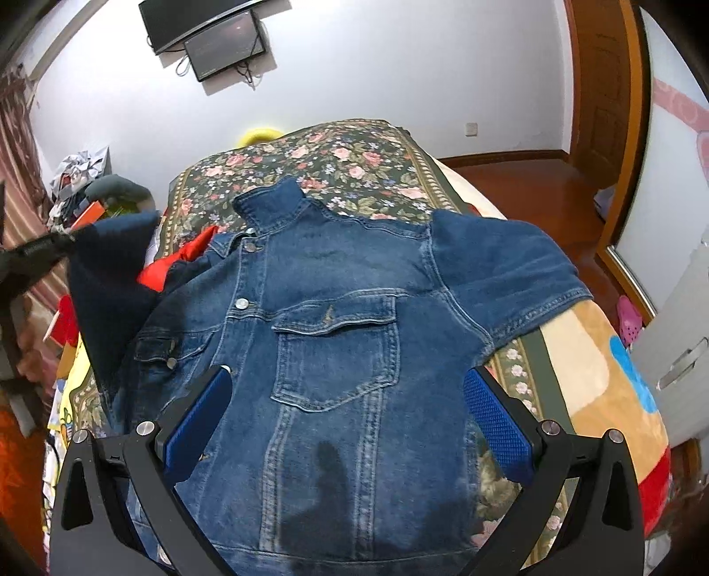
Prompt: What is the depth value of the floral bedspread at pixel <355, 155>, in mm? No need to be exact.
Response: 582 mm

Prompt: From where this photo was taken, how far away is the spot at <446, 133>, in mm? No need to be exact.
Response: 1381 mm

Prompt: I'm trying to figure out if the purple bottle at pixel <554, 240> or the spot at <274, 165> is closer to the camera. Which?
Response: Not in view

